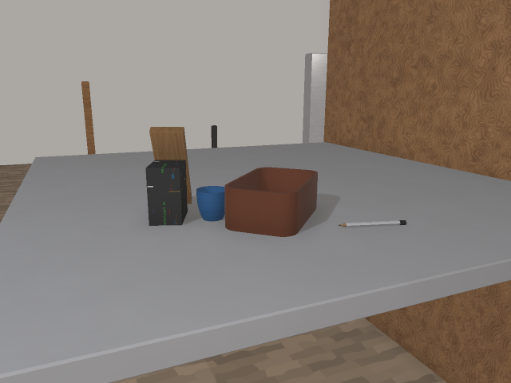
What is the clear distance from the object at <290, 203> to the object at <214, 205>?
0.008 m.
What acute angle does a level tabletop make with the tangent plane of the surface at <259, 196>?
90°.
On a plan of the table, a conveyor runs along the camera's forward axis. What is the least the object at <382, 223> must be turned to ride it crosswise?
8°.
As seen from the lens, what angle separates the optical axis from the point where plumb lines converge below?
76°.
